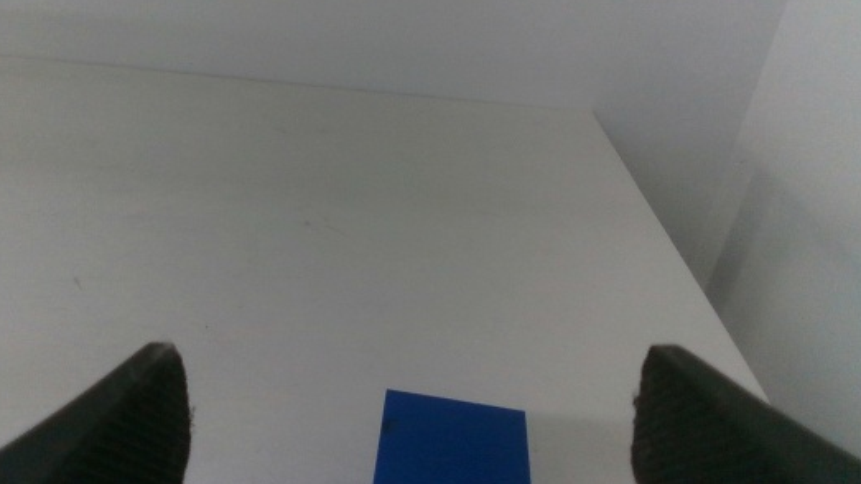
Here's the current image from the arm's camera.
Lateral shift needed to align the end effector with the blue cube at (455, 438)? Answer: 19 millimeters right
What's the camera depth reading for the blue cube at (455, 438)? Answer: 252 millimeters
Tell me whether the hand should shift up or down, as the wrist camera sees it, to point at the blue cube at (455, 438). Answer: down
